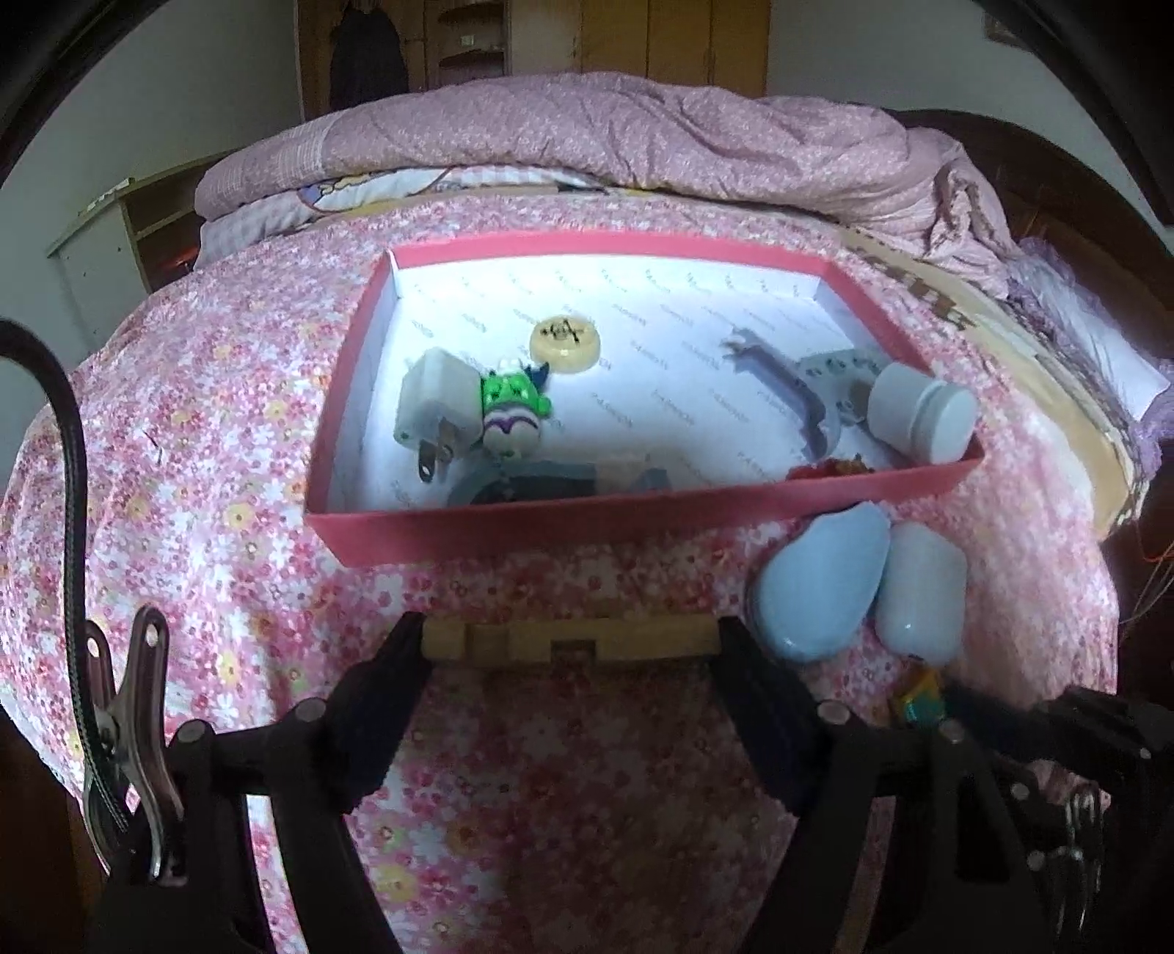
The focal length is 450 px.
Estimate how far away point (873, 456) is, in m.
0.179
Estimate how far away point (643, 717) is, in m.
0.120
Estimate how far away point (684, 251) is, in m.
0.234
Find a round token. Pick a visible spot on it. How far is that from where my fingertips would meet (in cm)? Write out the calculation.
Where the fingertips would meet: at (568, 618), depth ≈ 13.1 cm
Round token: at (564, 343), depth ≈ 18.5 cm
Ahead = object depth − fingertip depth = 18.5 − 13.1 = 5.4 cm
Right of the fingertips ≈ -0.2 cm
Down from the fingertips ≈ -10.3 cm
Straight-line distance = √(ahead² + right² + down²) = √(5.4² + (-0.2)² + (-10.3)²) = 11.6 cm
